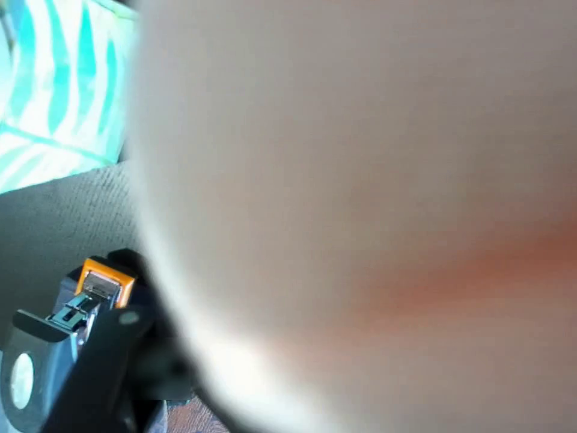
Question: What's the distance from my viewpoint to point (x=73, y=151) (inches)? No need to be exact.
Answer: 10 inches

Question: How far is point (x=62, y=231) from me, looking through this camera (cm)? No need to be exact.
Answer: 36 centimetres

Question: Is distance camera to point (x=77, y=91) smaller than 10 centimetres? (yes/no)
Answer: No

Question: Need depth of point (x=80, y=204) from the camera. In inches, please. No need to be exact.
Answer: 14 inches

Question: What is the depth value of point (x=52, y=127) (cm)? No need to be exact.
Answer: 24 centimetres

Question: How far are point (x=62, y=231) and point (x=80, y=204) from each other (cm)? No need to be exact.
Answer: 3 centimetres

